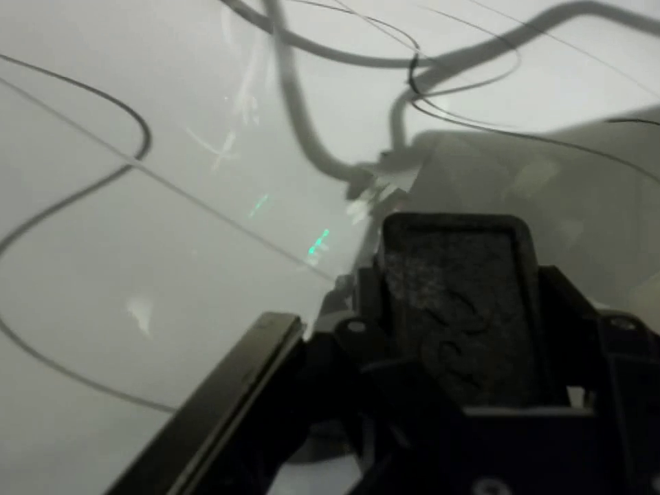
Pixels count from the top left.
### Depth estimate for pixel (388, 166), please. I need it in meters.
roughly 0.222 m

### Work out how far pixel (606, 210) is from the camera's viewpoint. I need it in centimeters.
roughly 23.2 cm

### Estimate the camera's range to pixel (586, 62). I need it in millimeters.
roughly 309 mm

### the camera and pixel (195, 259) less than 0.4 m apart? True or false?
true

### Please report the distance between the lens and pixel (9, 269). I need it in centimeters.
roughly 16.7 cm

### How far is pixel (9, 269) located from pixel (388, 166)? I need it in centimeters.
roughly 14.4 cm

